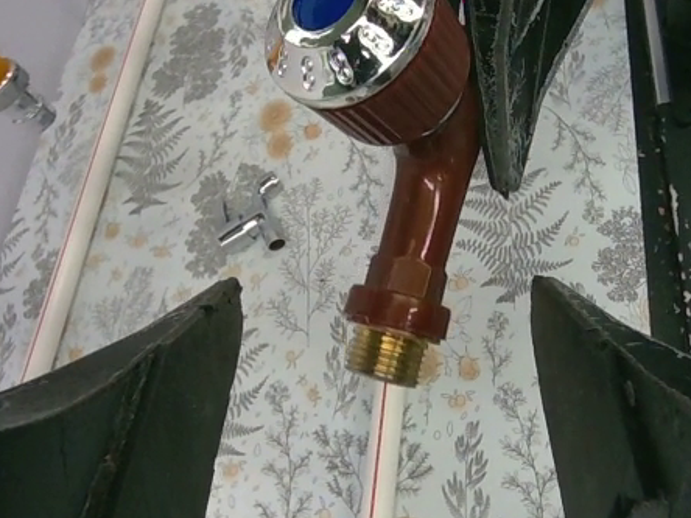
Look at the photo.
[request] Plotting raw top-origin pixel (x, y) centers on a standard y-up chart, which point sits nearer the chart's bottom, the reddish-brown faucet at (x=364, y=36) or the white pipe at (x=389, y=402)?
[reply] The reddish-brown faucet.
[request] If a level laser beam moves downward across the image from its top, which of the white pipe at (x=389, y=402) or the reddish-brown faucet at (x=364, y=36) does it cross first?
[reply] The reddish-brown faucet.
